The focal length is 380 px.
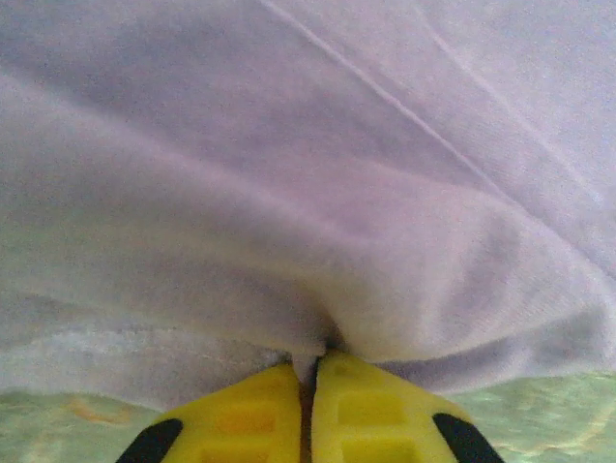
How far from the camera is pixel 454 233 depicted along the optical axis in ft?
0.282

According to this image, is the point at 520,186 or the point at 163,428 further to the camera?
the point at 520,186

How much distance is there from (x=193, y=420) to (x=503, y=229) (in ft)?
0.250

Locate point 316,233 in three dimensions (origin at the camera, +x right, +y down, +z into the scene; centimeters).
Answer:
(0.2, 0.1, 8.0)

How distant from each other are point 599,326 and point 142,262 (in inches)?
4.50

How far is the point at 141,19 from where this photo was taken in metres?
0.066

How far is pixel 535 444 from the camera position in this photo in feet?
0.379

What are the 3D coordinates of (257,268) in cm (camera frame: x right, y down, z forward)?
(-1.1, 0.8, 8.2)

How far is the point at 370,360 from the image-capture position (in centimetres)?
9.2

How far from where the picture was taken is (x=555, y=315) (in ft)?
0.307

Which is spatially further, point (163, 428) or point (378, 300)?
point (378, 300)

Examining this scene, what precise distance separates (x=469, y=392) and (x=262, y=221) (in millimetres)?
75

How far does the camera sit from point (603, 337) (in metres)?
0.101

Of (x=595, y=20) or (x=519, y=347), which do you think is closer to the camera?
(x=595, y=20)

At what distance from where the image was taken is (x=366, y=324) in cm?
8.5

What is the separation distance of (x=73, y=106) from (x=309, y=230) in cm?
5.0

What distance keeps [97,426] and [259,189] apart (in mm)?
73

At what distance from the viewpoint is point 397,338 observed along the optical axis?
3.40 inches

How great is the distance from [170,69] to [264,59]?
18 mm

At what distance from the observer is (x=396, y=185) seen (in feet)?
0.276

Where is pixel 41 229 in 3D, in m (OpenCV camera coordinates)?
(-0.053, 0.000, 0.074)
